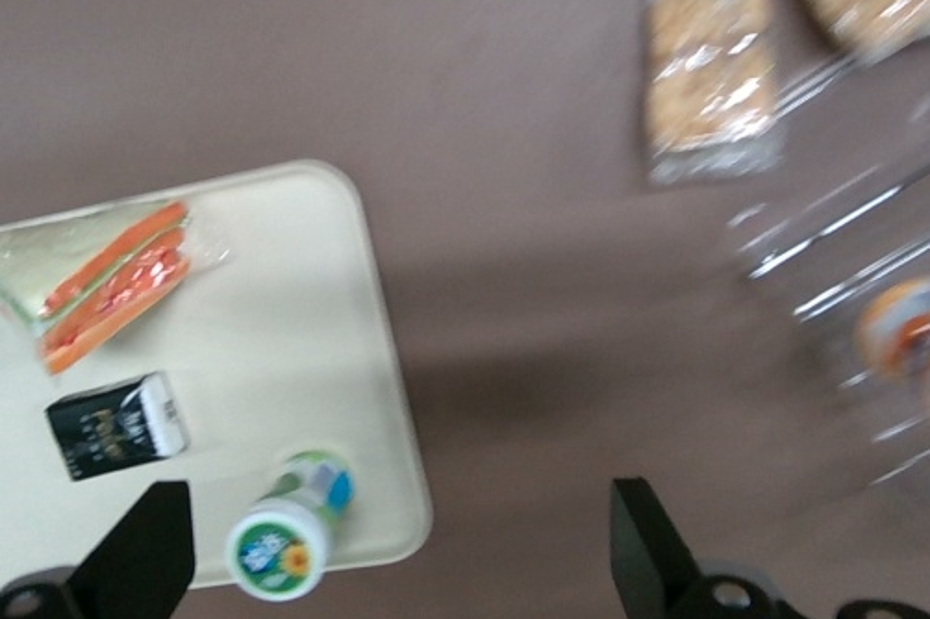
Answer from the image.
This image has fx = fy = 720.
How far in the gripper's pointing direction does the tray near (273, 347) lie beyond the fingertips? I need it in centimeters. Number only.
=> 30.2
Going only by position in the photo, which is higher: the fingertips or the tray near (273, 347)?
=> the tray near (273, 347)
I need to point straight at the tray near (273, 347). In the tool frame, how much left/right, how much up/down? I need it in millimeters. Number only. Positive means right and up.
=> -108, -54
